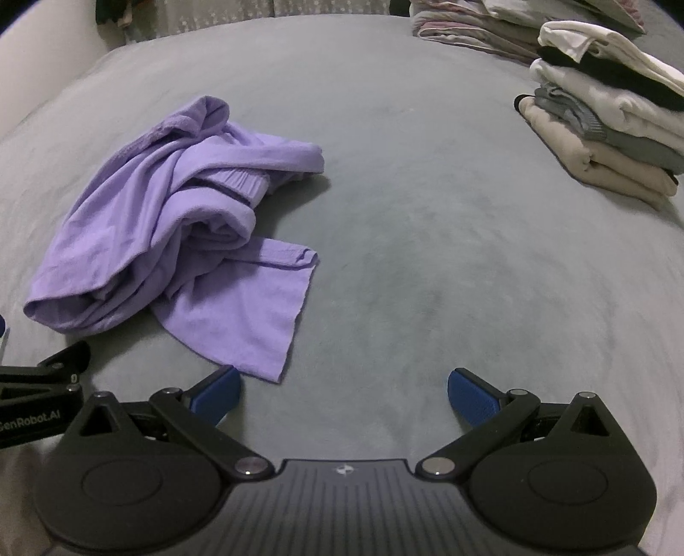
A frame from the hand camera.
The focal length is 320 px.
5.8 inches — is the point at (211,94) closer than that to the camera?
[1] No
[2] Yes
[1] No
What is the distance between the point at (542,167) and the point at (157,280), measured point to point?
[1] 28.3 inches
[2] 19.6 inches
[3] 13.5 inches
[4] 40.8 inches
[3] 13.5 inches
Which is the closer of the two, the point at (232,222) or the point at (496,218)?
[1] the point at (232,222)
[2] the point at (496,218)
[1] the point at (232,222)
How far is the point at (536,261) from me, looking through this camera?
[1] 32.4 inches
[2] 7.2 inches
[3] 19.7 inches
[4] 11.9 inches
[2] 7.2 inches
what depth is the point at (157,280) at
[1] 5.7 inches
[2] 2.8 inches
[1] 5.7 inches
